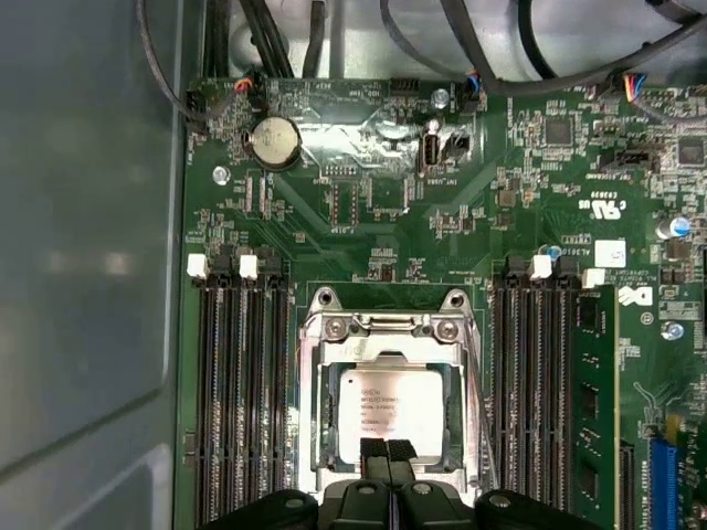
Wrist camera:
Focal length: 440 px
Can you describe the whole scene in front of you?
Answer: I'm looking down at a green motherboard with a silver processor in a metal socket and banks of memory slots on either side. Dark cables run across the top, and a plain grey surface fills the left side. My black gripper reaches in from the bottom edge, near the socket.
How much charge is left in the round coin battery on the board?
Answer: I can't tell how much charge the battery has left from a photo.
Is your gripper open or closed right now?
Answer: Closed, or very nearly so.
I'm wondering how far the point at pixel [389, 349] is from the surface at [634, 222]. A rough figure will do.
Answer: 120 mm.
